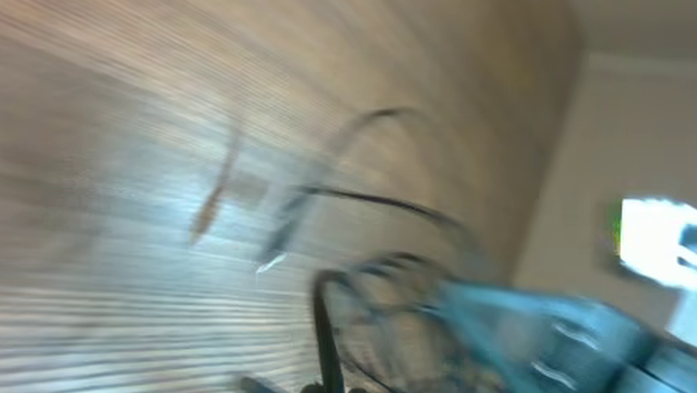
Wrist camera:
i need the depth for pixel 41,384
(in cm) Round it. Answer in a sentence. I'd say 29 cm.
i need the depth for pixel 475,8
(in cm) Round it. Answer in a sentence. I'd say 59 cm.
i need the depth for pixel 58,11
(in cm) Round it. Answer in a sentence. I'd say 26 cm.
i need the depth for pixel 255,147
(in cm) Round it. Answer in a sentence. I'd say 38 cm.
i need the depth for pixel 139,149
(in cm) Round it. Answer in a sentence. I'd say 31 cm.
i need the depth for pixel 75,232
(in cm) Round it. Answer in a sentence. I'd say 29 cm.
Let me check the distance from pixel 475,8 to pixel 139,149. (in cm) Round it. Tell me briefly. roughly 43 cm
